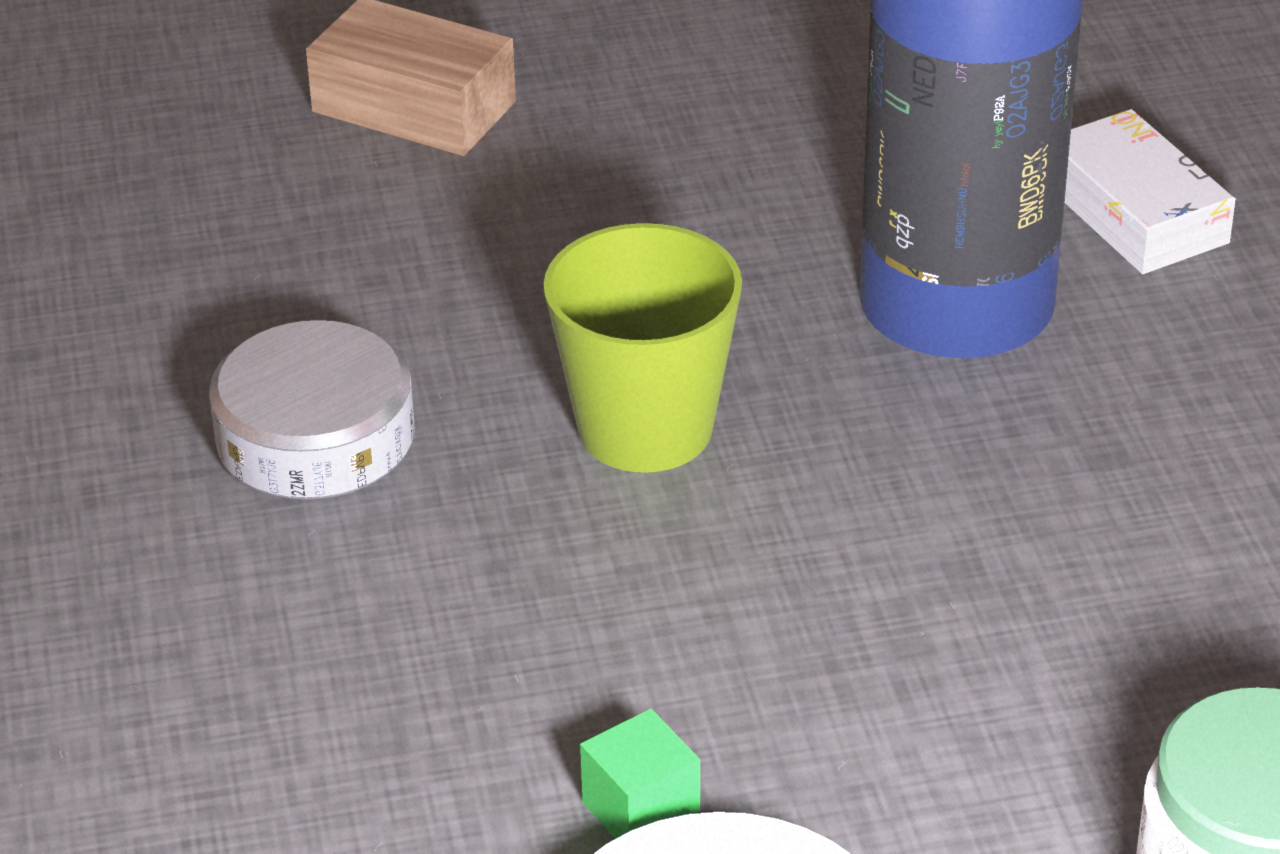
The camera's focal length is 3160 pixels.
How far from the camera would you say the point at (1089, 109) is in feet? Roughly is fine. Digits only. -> 5
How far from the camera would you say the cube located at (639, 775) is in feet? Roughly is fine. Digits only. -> 4
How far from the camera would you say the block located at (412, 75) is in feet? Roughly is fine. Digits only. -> 5
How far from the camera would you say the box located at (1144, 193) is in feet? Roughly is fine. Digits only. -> 5
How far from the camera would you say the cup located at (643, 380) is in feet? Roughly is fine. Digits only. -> 4
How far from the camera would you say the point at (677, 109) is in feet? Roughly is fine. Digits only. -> 5
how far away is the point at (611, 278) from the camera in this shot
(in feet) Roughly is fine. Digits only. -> 4
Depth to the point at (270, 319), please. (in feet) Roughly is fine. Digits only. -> 5
